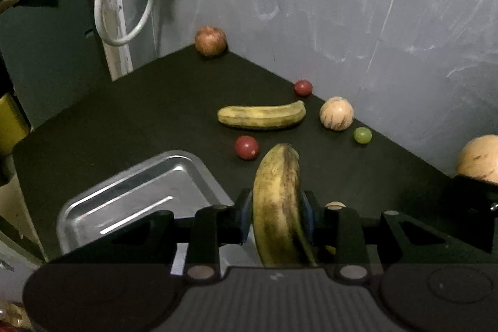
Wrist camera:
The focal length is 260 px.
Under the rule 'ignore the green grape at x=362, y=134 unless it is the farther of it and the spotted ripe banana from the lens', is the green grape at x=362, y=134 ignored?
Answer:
no
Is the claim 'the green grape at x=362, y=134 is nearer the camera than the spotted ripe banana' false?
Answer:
yes
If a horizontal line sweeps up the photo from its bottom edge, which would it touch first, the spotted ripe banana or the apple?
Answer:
the spotted ripe banana
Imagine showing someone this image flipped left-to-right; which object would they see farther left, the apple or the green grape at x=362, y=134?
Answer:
the green grape
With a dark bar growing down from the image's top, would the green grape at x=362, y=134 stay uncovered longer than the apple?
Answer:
yes
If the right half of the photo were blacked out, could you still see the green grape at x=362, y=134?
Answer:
no
